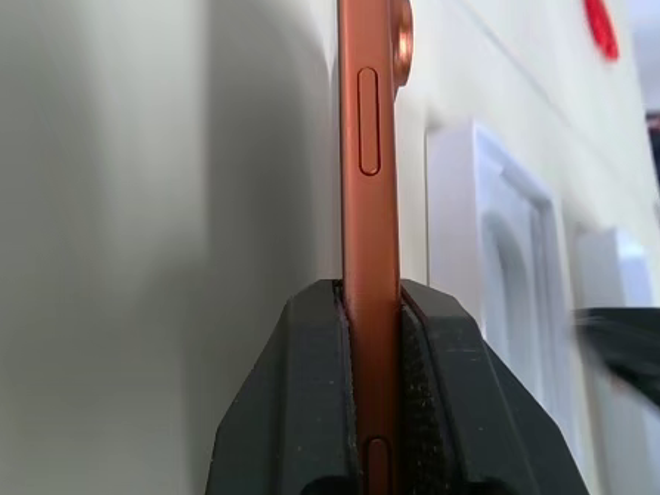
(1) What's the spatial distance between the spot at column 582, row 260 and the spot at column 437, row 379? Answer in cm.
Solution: 36.2 centimetres
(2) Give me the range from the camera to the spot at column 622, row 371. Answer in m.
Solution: 0.162 metres
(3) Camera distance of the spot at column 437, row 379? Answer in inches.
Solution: 2.7 inches
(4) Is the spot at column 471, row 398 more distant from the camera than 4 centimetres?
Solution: Yes
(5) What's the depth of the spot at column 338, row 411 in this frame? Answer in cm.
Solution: 6.2 centimetres
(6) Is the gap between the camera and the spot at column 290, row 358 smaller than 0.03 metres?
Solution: No
